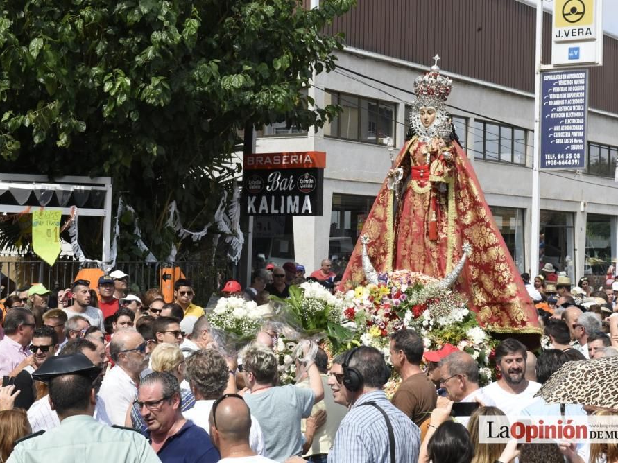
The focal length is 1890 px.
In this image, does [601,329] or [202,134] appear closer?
[601,329]

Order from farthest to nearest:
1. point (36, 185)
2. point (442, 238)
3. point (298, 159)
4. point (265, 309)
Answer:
point (298, 159), point (36, 185), point (442, 238), point (265, 309)

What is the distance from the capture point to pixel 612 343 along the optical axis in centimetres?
1797

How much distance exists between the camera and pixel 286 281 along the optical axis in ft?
99.3

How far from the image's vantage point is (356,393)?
10366 mm

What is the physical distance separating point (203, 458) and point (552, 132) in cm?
2861

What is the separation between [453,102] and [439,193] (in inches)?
1308

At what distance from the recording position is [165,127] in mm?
26482

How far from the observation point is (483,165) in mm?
57436

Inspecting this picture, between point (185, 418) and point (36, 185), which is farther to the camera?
point (36, 185)

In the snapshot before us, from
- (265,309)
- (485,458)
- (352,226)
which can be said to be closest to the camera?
(485,458)

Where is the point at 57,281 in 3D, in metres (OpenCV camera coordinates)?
(-3.55, 0.71, 26.77)

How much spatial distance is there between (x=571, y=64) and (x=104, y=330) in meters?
18.8

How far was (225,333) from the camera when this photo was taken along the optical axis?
1522 cm

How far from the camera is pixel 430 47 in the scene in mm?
52667

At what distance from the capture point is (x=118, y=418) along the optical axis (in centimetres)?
1219

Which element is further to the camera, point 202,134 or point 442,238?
point 202,134

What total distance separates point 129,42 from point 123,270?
3.74 meters

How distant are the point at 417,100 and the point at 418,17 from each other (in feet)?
100

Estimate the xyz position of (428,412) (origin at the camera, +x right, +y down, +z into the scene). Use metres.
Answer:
(0.76, 1.15, 12.03)

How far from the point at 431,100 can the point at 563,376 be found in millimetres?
12434

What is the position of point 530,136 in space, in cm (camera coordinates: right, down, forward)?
(726, -311, 6199)

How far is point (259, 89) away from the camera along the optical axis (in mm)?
27161
